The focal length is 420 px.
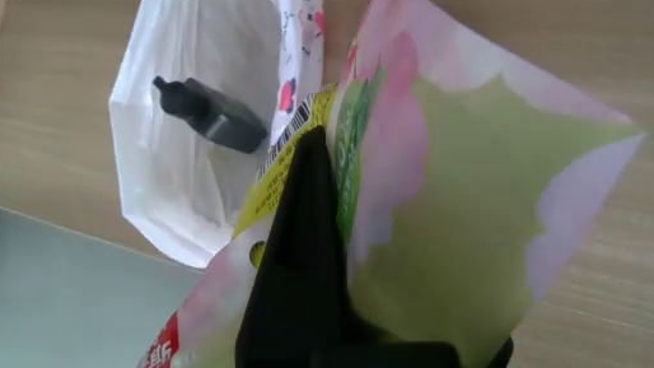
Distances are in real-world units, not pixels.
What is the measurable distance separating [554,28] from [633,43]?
0.064 meters

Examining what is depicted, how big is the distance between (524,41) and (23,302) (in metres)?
1.701

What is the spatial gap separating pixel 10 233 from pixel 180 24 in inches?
59.24

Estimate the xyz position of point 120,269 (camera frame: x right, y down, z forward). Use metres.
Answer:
(-0.674, 0.278, 1.332)

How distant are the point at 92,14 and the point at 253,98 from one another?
0.301 meters

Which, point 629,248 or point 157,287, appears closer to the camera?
point 629,248

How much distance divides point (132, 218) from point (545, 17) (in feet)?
1.483

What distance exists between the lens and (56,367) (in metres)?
1.339

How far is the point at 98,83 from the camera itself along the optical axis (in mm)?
540

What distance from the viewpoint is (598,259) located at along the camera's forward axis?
0.361 metres

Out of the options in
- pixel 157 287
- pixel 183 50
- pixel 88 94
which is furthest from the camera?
pixel 157 287

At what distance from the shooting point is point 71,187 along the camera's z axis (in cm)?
53.0

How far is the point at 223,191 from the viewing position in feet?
1.531

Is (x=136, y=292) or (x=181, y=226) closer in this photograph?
(x=181, y=226)

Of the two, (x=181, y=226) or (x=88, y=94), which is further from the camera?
(x=88, y=94)

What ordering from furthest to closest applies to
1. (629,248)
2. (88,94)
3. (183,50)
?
(88,94) → (183,50) → (629,248)

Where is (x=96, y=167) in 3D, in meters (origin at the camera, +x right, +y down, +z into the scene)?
(-0.299, -0.021, 0.523)

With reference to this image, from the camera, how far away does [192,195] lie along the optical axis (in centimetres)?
46.6

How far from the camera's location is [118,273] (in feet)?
4.370

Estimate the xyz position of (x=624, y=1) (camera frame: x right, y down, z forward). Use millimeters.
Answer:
(265, -163, 377)

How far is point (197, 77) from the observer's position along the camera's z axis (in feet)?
1.490

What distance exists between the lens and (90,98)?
0.541 metres

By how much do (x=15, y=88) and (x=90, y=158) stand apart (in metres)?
0.198
